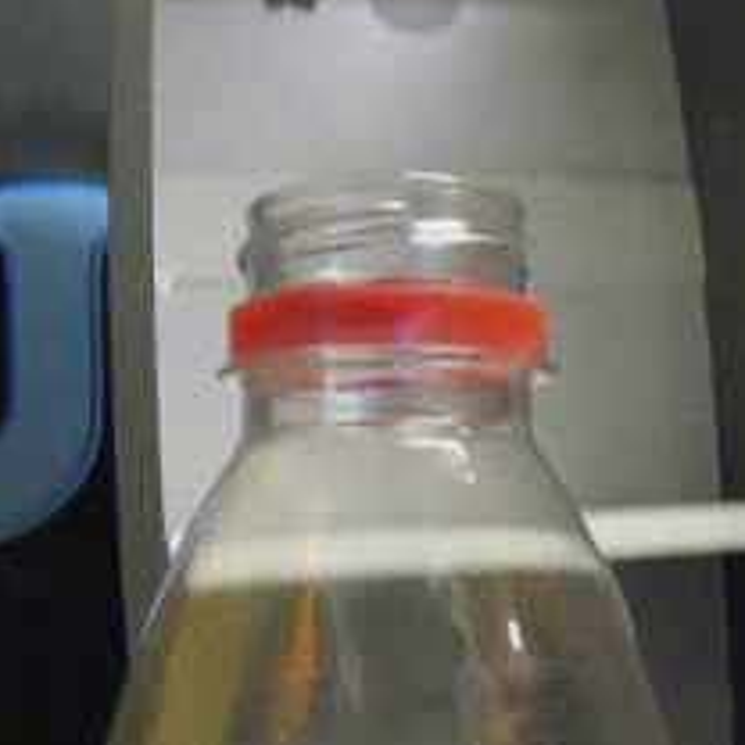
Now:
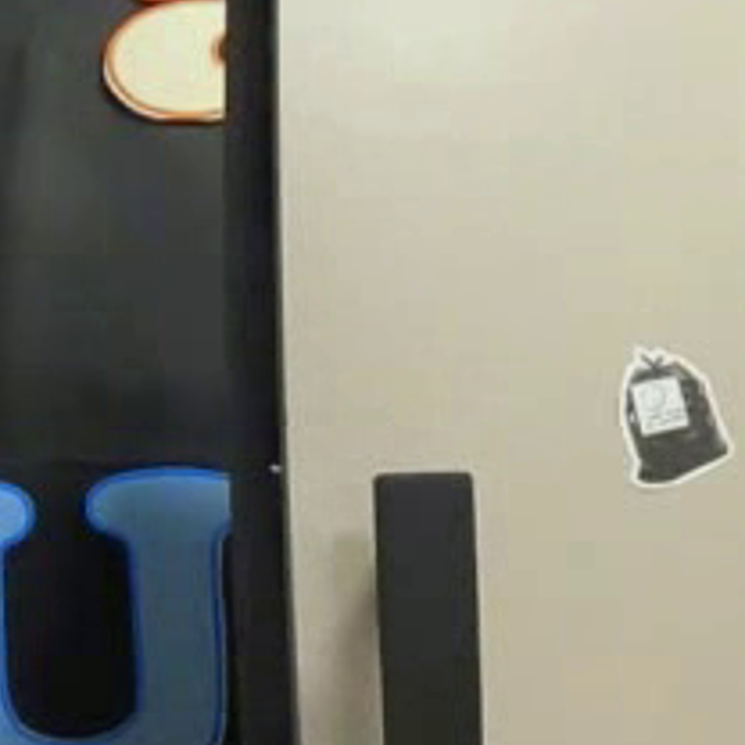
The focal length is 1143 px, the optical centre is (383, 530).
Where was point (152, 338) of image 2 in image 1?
[41, 77]
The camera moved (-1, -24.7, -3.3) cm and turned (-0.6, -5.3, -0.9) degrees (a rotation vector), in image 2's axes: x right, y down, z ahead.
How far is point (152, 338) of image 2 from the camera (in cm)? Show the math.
In image 1: (41, 77)
Lens distortion: too large to triangulate
Depth ≈ 84.1 cm
